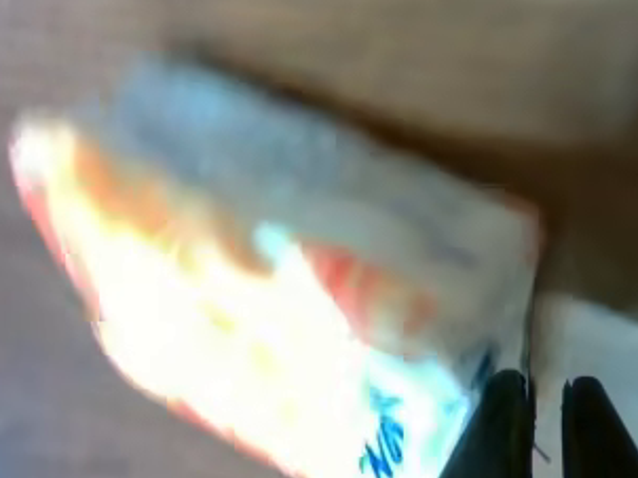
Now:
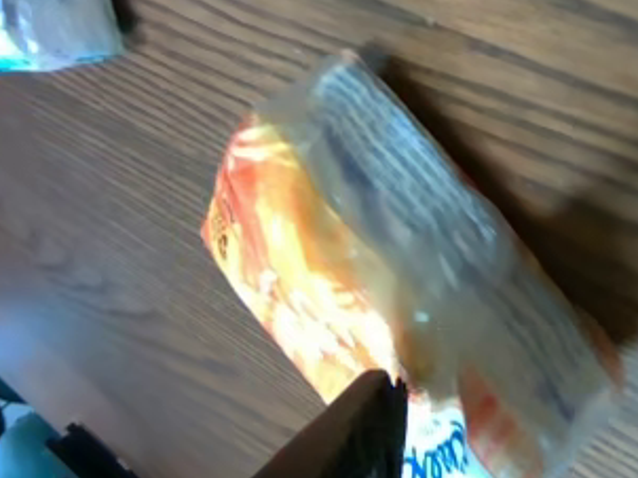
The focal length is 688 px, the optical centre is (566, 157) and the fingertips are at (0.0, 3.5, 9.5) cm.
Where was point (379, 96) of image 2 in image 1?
[186, 77]
